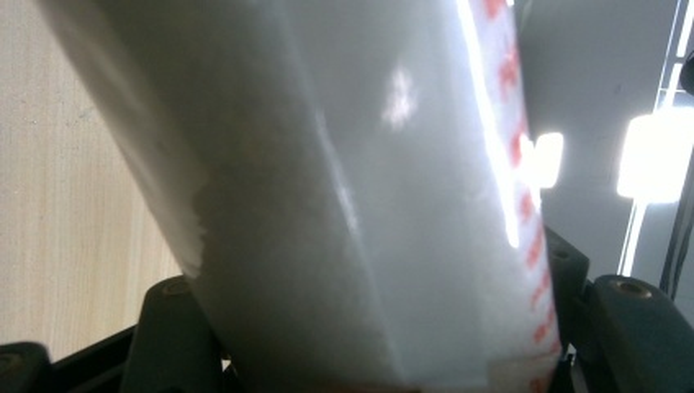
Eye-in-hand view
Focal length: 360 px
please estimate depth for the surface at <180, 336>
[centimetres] 6.2 centimetres.
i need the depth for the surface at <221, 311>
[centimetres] 6.0 centimetres.
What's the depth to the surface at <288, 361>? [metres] 0.060 metres.
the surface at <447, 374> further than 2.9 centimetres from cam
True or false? True.
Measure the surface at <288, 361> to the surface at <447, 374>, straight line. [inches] 1.1 inches.
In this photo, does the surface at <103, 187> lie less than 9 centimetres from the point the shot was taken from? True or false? False.
